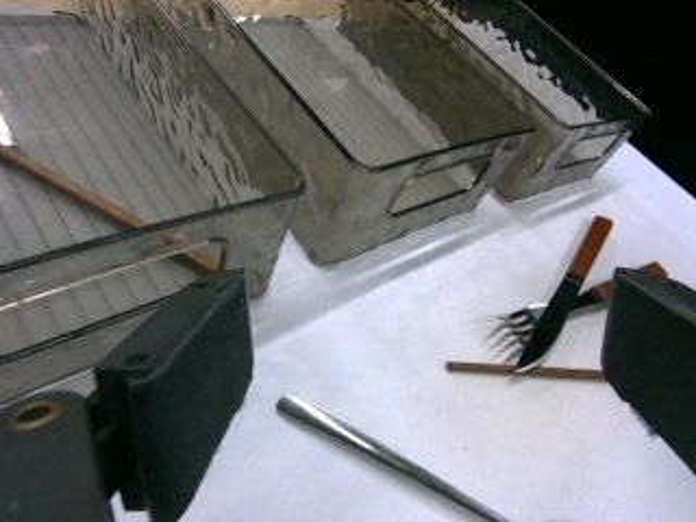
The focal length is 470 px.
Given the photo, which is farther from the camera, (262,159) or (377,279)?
(377,279)

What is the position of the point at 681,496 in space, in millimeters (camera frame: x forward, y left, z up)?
(243, -185, -131)

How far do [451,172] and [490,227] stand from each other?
5.4 cm

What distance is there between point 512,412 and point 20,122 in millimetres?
304

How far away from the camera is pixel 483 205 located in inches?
13.98

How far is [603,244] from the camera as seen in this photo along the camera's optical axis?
0.356 m

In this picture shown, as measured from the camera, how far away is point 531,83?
0.469 metres

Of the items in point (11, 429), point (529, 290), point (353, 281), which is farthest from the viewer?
point (529, 290)

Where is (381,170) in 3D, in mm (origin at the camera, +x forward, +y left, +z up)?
(217, -16, 41)

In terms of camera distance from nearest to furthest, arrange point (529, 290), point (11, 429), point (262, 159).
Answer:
point (11, 429)
point (262, 159)
point (529, 290)

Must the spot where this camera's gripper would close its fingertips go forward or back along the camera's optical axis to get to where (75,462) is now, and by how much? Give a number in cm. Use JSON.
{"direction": "back", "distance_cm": 5.6}

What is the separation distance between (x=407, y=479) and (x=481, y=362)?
8.3 centimetres

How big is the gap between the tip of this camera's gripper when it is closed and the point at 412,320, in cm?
15.6

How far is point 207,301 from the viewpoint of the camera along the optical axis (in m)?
0.085

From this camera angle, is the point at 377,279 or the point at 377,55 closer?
the point at 377,279

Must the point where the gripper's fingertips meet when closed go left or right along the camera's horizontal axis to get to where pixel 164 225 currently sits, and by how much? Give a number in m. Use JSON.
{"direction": "left", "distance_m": 0.079}

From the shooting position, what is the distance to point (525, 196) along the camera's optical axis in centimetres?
36.8

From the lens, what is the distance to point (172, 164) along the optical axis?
0.919ft

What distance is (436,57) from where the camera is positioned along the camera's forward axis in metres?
0.345

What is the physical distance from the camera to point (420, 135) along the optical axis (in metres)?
0.378

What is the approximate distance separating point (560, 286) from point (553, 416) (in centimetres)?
9.7

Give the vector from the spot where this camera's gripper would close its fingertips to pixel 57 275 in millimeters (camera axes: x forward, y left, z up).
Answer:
(34, 105, 3)

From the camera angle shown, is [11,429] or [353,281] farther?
[353,281]

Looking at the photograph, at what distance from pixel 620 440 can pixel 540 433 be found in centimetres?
5.6

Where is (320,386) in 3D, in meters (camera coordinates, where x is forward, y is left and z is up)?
(0.223, 0.012, -0.059)

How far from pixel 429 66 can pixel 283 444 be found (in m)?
0.284

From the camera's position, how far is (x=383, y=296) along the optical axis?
0.269 metres
